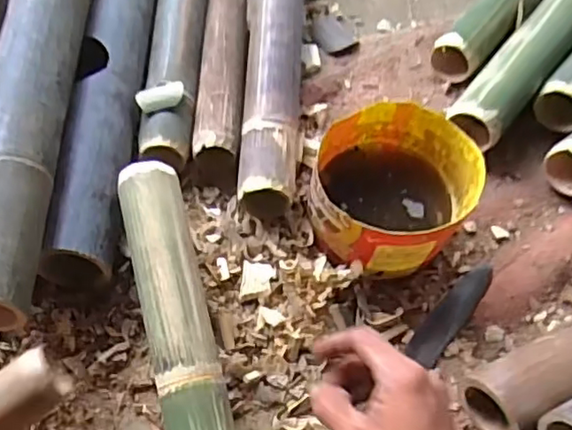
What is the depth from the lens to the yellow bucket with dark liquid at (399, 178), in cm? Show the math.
Opposite edges: (309, 188), (484, 188)
True span across the line of sight ≈ 17.4 cm
Span in the image = 484 - 309 = 175 px
Focal length ≈ 610 px
Distance = focal length * true span / span in the image = 610 * 17.4 / 175 = 60.7 cm
